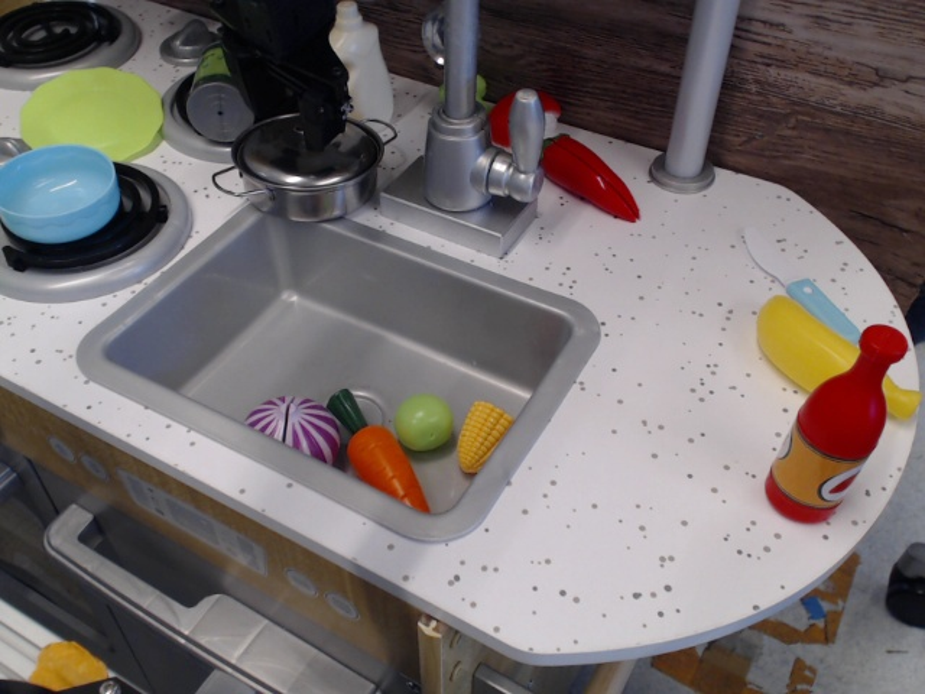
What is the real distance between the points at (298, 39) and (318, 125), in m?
0.05
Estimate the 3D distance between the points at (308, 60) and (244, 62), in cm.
5.8
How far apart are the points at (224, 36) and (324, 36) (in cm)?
6.6
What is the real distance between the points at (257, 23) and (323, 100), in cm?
5.3
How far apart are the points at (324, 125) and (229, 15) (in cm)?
8.4
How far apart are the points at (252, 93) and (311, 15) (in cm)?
8.1
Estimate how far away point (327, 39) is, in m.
0.50
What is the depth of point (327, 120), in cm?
51.6
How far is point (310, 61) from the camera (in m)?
0.49
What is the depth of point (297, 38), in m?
0.49
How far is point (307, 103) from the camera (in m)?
0.50
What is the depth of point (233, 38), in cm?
52.3
